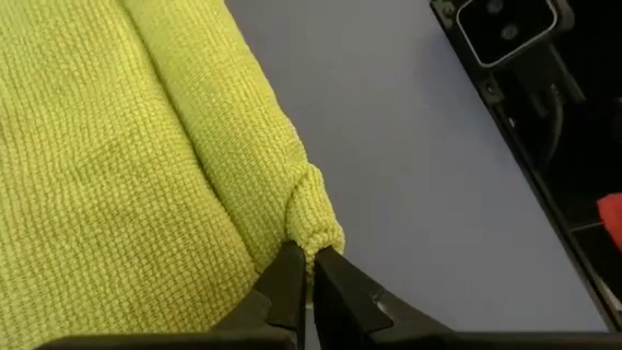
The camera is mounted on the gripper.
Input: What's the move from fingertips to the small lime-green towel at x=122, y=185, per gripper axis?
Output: Left 0.058 metres; up 0.022 metres; forward 0.010 metres
